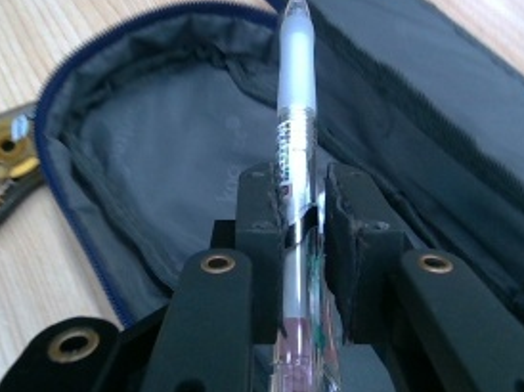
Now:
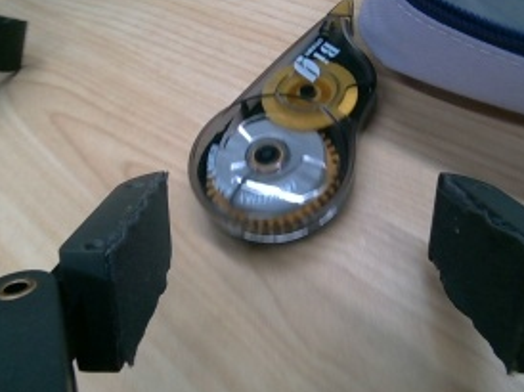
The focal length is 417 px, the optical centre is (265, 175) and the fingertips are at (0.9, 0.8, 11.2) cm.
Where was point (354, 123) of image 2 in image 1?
[20, 185]
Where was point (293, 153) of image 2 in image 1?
out of view
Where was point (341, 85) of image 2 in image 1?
[26, 152]
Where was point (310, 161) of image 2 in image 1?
out of view
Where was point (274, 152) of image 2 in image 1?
out of view
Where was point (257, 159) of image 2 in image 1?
out of view
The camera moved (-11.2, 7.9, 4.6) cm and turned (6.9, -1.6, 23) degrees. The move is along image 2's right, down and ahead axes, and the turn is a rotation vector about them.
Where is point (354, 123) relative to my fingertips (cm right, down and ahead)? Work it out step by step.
Same point in image 1: (20, 185)
Lens distortion: small
Corrected for the turn = (20, 185) rotated by (-6.9, 1.6, -23) degrees = (63, 328)
Parallax in x = 63 - 354 = -291 px
Pixels from centre = 63 - 265 = -202 px
Depth = (focal length · move right - pixels from centre · move ahead) / parallax = (417 · (-11.2) - (-202) · 4.6) / (-291) = (-4670.4 - (-929.2)) / (-291) = -3741.2 / (-291) = 12.9 cm
Right of the camera = (x - centre x) · depth / focal length = (354 - 265) · 12.9 / 417 = 2.8 cm
Down from the camera = (y - centre y) · depth / focal length = (123 - 175) · 12.9 / 417 = -1.6 cm
Offset = (right, down, depth) - fingertips = (2.8, -1.6, 12.9) - (0.9, 0.8, 11.2) = (1.9, -2.4, 1.7) cm
Is that point where the fingertips would close? no
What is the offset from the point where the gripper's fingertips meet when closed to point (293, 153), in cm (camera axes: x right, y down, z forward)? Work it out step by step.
Same point in image 1: out of view, so can't triangulate
Depth ≈ 12.2 cm
Right of the camera = (x - centre x) · depth / focal length = (293 - 265) · 12.2 / 417 = 0.8 cm
Down from the camera = (y - centre y) · depth / focal length = (153 - 175) · 12.2 / 417 = -0.6 cm
Offset = (right, down, depth) - fingertips = (0.8, -0.6, 12.2) - (0.9, 0.8, 11.2) = (-0.1, -1.4, 1.0) cm
Is that point where the fingertips would close? maybe
